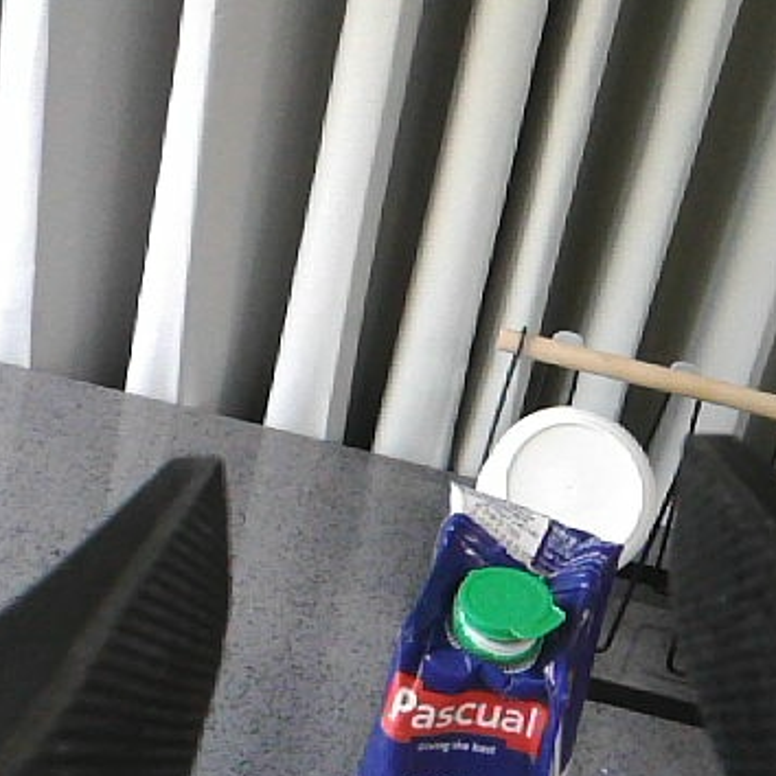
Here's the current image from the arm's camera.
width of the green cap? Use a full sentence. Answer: The estimated width of the green cap is 3.3 centimetres.
